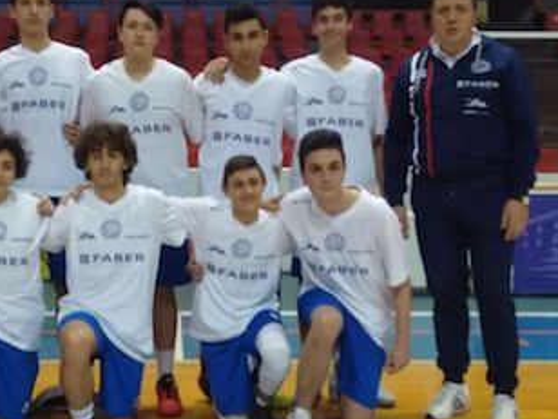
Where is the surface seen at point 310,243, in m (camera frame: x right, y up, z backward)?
(0.13, -0.14, -4.23)

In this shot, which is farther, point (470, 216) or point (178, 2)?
point (178, 2)

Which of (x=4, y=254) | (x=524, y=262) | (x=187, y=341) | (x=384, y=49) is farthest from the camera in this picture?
(x=384, y=49)

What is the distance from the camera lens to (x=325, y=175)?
3.99m

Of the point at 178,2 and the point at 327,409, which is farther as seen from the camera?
the point at 178,2

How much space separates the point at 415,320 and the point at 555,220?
5.31 feet

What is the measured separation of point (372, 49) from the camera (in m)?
11.4

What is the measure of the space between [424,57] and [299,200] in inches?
31.1

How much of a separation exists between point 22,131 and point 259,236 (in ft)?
3.76

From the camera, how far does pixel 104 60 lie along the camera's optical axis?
1086 centimetres

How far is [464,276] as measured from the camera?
14.3 ft

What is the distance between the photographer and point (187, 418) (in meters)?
4.46

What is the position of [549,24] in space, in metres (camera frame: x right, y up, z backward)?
(3.34, 2.29, -13.02)

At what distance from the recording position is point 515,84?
13.5ft

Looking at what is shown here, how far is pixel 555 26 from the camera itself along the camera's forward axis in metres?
12.9

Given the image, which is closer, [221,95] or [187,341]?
[221,95]

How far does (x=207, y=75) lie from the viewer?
448 cm

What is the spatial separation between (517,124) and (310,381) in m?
1.31

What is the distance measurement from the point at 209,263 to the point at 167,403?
71 cm

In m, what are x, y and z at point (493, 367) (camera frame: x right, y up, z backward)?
(0.89, -0.66, -4.36)

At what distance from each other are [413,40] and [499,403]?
26.9ft

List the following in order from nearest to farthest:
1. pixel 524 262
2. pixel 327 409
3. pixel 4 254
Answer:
pixel 4 254 < pixel 327 409 < pixel 524 262

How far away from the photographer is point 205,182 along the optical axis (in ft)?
15.0
